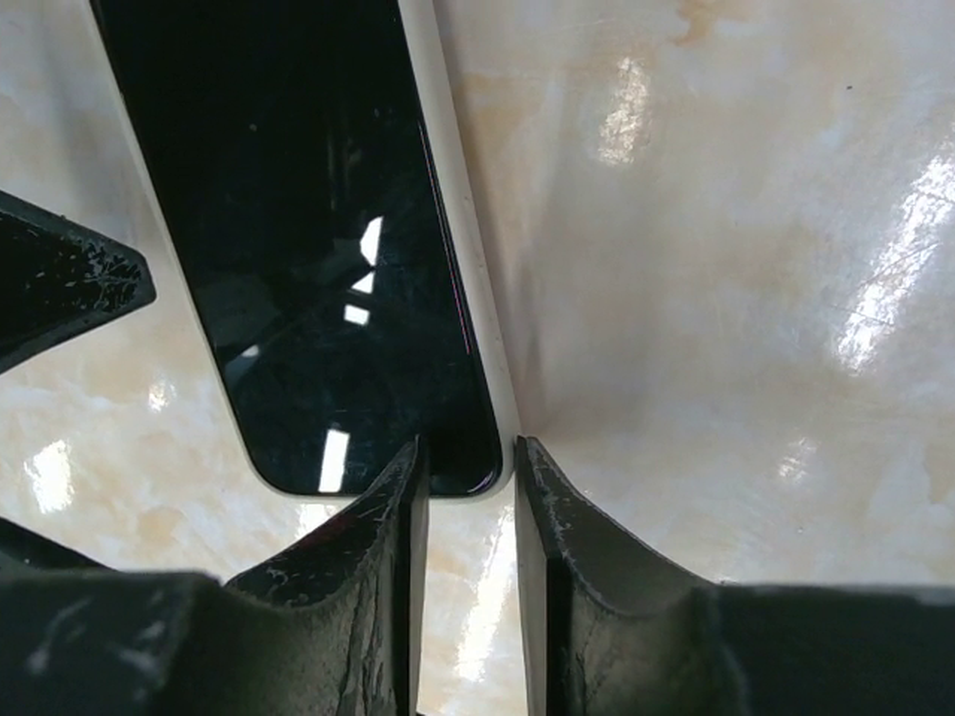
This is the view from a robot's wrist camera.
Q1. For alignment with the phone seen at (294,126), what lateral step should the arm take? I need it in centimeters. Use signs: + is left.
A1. 3.6

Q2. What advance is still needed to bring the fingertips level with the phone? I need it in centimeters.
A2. 4.0

